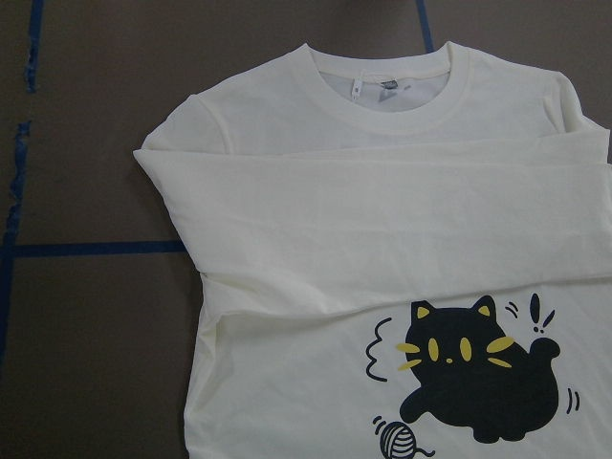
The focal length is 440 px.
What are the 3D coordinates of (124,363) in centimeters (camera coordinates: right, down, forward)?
(-13.8, 10.0, 33.7)

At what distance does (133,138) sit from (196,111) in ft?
0.202

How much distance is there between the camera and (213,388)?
1.101ft

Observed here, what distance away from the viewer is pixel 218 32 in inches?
17.56

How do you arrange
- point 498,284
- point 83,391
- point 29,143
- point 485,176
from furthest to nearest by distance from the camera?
point 485,176 → point 498,284 → point 29,143 → point 83,391

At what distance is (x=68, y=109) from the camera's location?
0.390 metres

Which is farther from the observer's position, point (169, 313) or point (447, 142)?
point (447, 142)

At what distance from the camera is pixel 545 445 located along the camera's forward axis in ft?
1.232

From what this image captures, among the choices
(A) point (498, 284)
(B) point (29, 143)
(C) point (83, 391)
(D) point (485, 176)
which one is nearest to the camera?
(C) point (83, 391)

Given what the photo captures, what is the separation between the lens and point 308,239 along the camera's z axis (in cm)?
39.3

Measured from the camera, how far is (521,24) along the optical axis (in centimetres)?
53.5

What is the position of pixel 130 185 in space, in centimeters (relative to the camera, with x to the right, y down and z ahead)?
(-15.0, -4.0, 38.1)

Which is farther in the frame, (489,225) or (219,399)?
(489,225)

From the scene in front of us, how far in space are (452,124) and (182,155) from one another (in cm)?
27.7

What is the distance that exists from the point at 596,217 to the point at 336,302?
30.0 cm

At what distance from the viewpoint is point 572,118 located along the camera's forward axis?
0.504 metres

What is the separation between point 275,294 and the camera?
14.45 inches

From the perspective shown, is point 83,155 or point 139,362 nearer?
point 139,362

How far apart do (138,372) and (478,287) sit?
0.299 metres

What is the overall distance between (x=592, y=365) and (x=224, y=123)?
40.8cm

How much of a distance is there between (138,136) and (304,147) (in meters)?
0.151

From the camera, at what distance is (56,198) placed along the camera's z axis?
365mm

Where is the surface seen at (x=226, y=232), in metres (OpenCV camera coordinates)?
(-0.069, 0.001, 0.380)
